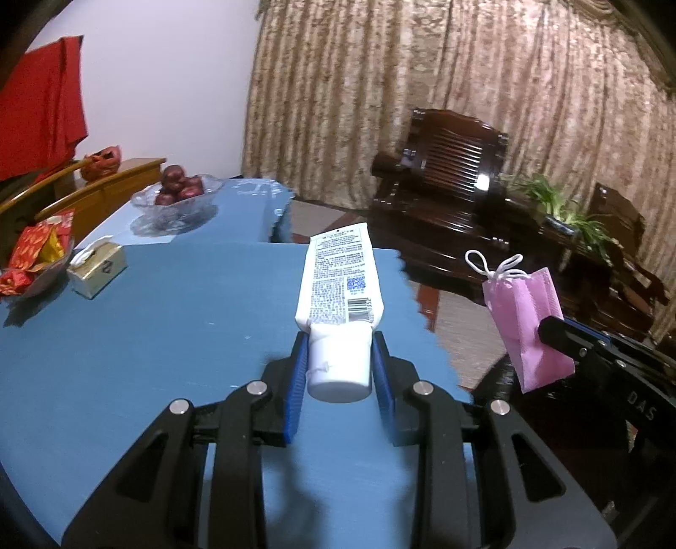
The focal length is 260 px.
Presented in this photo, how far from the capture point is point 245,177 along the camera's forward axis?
93.72 inches

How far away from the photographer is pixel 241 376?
10.76 inches

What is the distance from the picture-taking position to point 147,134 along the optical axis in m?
1.194

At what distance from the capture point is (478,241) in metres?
1.173

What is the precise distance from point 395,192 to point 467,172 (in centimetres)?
67.0

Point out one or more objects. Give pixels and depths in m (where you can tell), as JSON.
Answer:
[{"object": "dark wooden armchair", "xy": [448, 186], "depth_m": 1.593}, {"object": "white tube", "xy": [338, 278], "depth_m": 0.150}, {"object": "potted plant", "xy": [562, 207]}, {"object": "pink face mask", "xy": [528, 321], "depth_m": 0.136}, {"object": "patterned curtain", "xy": [423, 84], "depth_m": 1.464}, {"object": "small tissue box", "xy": [98, 267]}]

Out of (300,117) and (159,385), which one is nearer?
(159,385)

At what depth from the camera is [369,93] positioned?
1694 millimetres

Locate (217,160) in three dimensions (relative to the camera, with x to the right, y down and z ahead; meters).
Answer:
(-1.091, -1.049, 1.971)

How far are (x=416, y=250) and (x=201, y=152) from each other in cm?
184.3

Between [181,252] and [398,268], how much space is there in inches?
17.21

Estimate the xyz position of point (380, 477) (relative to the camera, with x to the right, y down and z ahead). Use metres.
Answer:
(0.039, 0.193, 0.195)

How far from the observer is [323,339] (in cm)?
11.0

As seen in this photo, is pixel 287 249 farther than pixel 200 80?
No

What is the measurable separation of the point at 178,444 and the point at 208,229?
0.612 metres

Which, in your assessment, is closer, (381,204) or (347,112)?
(381,204)

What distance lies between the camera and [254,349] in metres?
0.309

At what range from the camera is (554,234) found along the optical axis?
3.684 feet
